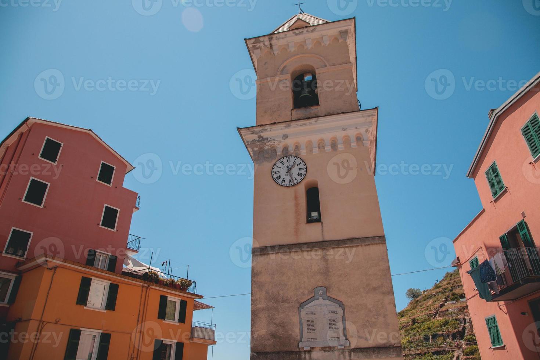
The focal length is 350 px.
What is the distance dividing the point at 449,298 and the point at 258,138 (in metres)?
38.9

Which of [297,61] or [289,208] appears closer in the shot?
[289,208]

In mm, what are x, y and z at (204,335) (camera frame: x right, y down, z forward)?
(-4388, 10446, 23781)

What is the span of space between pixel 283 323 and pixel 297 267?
1.64 m

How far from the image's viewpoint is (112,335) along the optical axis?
17797 millimetres

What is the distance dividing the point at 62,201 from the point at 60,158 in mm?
2636

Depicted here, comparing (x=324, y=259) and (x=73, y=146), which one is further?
(x=73, y=146)

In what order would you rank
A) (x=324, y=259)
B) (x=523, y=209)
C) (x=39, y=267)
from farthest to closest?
(x=39, y=267)
(x=523, y=209)
(x=324, y=259)

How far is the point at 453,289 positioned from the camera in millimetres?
45156

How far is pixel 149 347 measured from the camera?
19.5 meters

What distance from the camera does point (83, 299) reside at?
17125mm

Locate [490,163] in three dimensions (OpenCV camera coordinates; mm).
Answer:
(9964, -738, 15961)

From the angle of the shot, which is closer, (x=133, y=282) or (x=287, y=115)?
(x=287, y=115)

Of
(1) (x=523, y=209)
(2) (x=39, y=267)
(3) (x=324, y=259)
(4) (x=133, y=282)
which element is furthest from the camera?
(4) (x=133, y=282)

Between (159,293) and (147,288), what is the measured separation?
1062 millimetres

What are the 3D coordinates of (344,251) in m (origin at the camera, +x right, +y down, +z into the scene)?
(2.24, 2.14, 10.66)

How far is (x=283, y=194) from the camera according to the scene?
12.1 metres

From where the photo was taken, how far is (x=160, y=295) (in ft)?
70.4

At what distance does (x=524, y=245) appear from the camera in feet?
44.0

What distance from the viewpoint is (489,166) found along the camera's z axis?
16.0 metres

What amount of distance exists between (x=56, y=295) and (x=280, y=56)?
14.7m

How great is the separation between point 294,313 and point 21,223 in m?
15.1

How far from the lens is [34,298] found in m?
15.3
